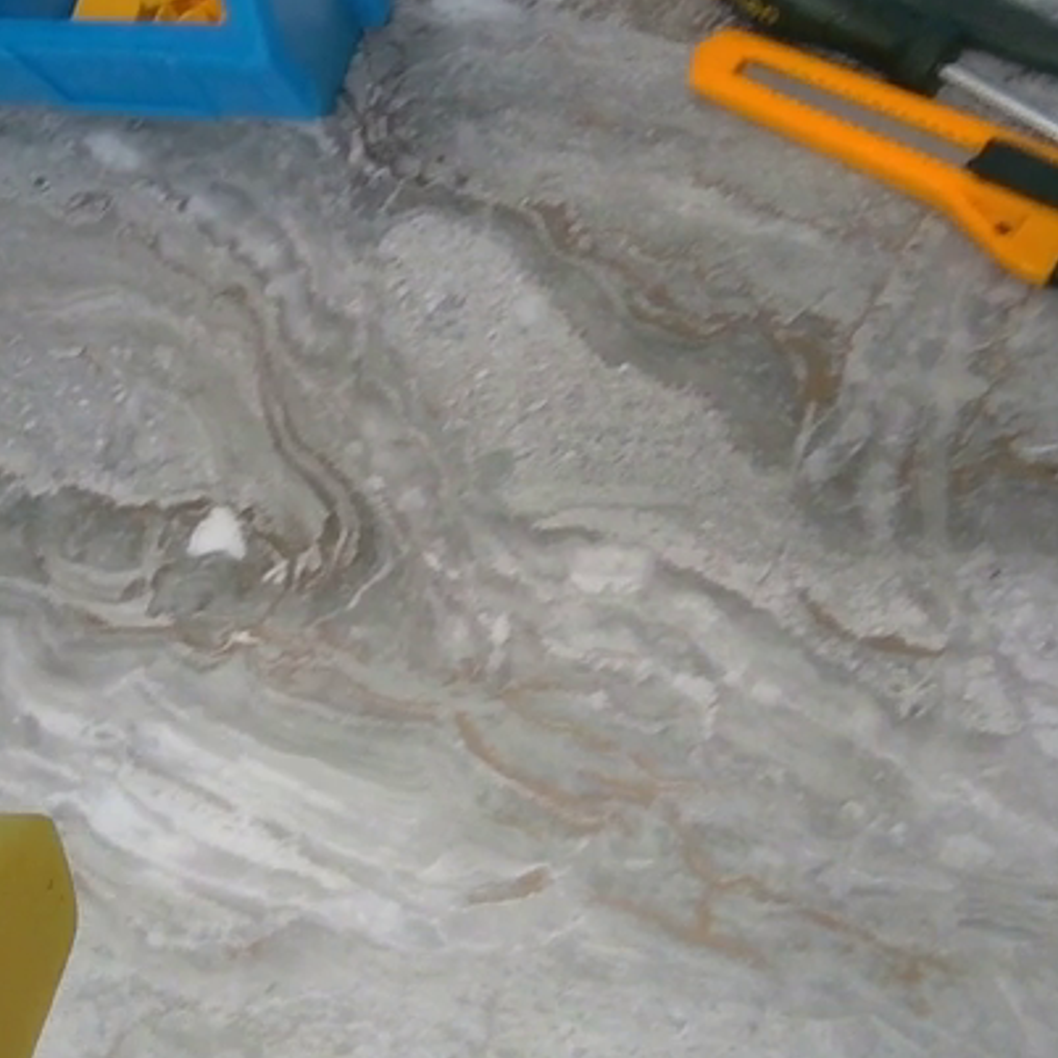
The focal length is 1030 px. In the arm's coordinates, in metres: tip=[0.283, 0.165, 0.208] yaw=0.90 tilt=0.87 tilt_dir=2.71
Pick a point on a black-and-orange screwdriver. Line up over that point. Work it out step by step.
Black-and-orange screwdriver: at (822, 3)
Going straight down, the gripper lands at: (768, 874)
Error right in the image ≈ 0.042 m
Error up in the image ≈ 0.254 m
Image right, in the arm's axes = (cos(yaw), sin(yaw)) = (cos(0.90), sin(0.90)) = (0.622, 0.783)
Image up, in the arm's axes = (-sin(yaw), cos(yaw)) = (-0.783, 0.622)
Move = error right × image right + error up × image up = 0.042 × (0.622, 0.783) + 0.254 × (-0.783, 0.622) = (-0.173, 0.191) m
New position = tip + move = (0.283, 0.165) + (-0.173, 0.191) = (0.110, 0.356) m
Distance to move = √((-0.173)² + 0.191²) = 0.258 m
Lined up to begin with (within 0.02 m)? 0.258 ≥ 0.02, so no
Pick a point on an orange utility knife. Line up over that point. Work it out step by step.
Orange utility knife: at (914, 156)
Going straight down, the gripper lands at: (768, 874)
Error right in the image ≈ 0.063 m
Error up in the image ≈ 0.199 m
Image right, in the arm's axes = (cos(yaw), sin(yaw)) = (cos(0.90), sin(0.90)) = (0.622, 0.783)
Image up, in the arm's axes = (-sin(yaw), cos(yaw)) = (-0.783, 0.622)
Move = error right × image right + error up × image up = 0.063 × (0.622, 0.783) + 0.199 × (-0.783, 0.622) = (-0.117, 0.173) m
New position = tip + move = (0.283, 0.165) + (-0.117, 0.173) = (0.166, 0.338) m
Distance to move = √((-0.117)² + 0.173²) = 0.209 m
Lined up to begin with (within 0.02 m)? 0.209 ≥ 0.02, so no
